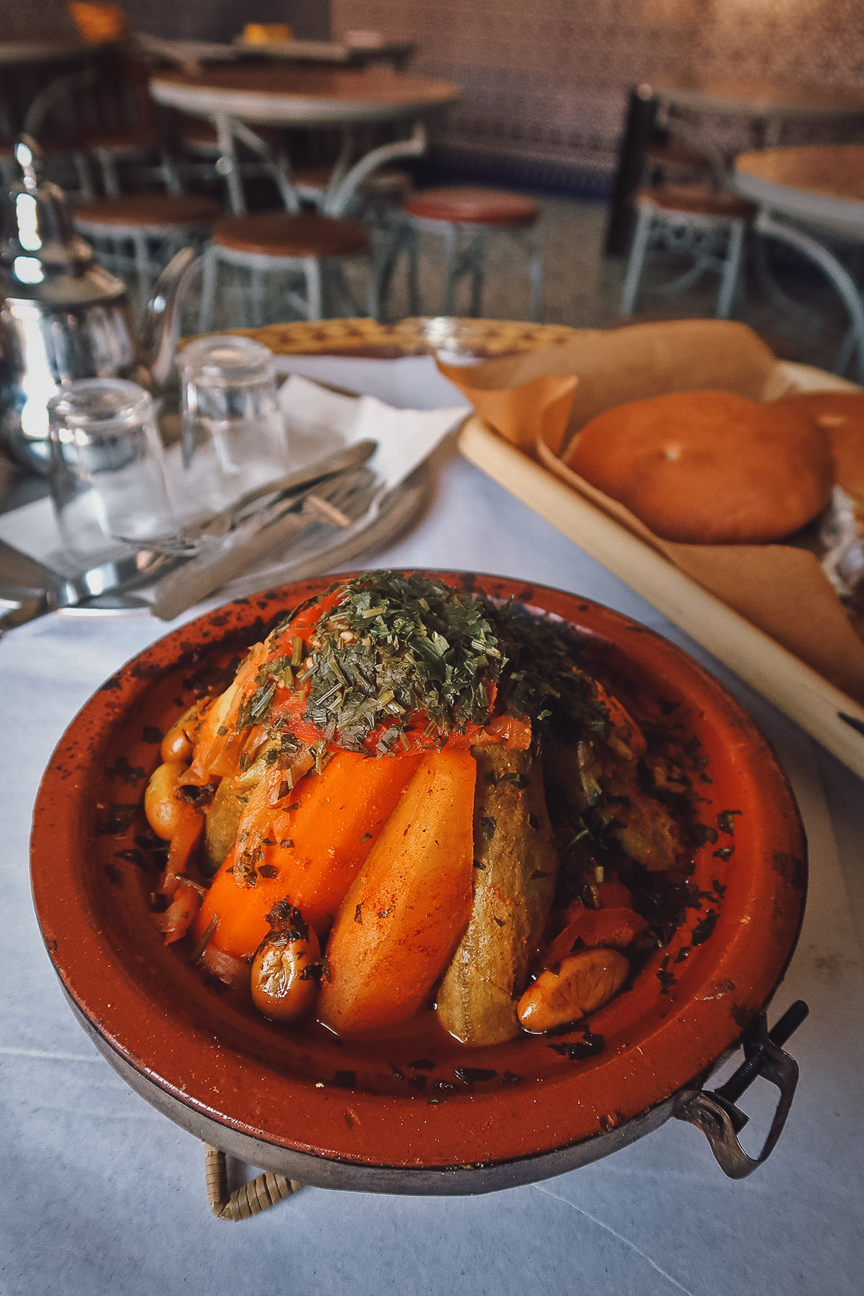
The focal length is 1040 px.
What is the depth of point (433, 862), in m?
0.33
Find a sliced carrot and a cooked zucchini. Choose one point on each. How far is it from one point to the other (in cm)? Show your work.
Sliced carrot: pixel (405, 903), depth ≈ 32.9 cm
Cooked zucchini: pixel (500, 897), depth ≈ 33.6 cm
Difference across the image ≈ 3.1 cm
Depth difference = 33.6 - 32.9 = 0.7 cm
Distance = √(difference across the image² + depth difference²) = √(3.1² + 0.7²) = 3.2 cm
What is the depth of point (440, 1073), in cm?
31.4
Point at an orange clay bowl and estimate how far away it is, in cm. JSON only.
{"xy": [416, 1071], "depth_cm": 31.5}
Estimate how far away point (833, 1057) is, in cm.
37.4
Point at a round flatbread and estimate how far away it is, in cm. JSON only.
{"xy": [709, 466], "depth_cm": 64.5}
